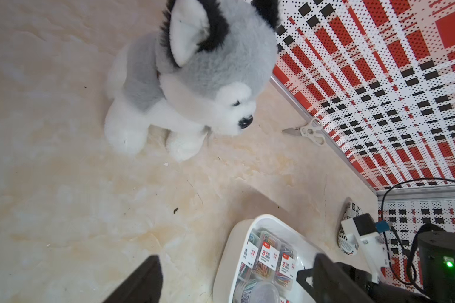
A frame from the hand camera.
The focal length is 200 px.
Operator: move needed by the fingertips to reach the plush dog, gripper frame
Answer in millimetres. Answer in a sentence.
Robot: The move that takes the tool tip to the plush dog, in its own frame, is 32 millimetres to the left, 66 millimetres up and 101 millimetres forward.
